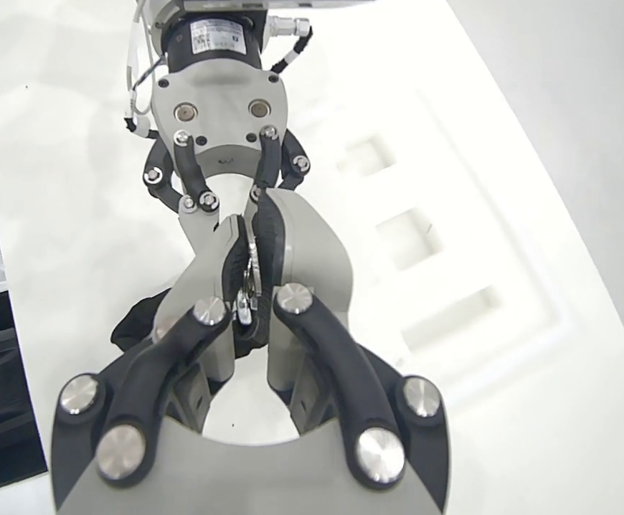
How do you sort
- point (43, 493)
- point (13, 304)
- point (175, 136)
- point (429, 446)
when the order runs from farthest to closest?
point (43, 493), point (13, 304), point (175, 136), point (429, 446)

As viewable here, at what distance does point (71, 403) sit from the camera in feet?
0.220

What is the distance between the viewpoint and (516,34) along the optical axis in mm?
1155

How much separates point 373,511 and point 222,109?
16.8 cm

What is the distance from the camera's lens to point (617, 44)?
3.968 feet

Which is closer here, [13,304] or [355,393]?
[355,393]

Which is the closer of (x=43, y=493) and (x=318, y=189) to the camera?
(x=318, y=189)

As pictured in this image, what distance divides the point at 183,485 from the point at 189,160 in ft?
0.447

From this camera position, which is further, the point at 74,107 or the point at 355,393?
the point at 74,107

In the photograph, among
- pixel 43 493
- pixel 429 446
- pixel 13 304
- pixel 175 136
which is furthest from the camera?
pixel 43 493

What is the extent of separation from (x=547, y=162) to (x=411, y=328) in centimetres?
106.8

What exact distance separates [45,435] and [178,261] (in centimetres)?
21.3

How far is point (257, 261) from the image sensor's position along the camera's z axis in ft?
0.397

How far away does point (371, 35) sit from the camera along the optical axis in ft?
1.261

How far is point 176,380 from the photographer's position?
0.073 metres

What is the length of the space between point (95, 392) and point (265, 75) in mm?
167

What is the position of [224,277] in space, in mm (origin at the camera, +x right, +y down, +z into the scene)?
(-27, 6, 101)

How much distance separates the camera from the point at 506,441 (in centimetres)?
36.4

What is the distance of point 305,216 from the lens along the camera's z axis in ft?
0.361

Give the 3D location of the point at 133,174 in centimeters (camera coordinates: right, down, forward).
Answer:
(-19.7, -8.9, 34.8)

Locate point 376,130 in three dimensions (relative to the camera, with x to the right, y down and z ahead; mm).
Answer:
(65, -129, 349)

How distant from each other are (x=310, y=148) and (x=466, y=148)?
0.166 meters

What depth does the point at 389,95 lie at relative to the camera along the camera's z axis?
35.3cm
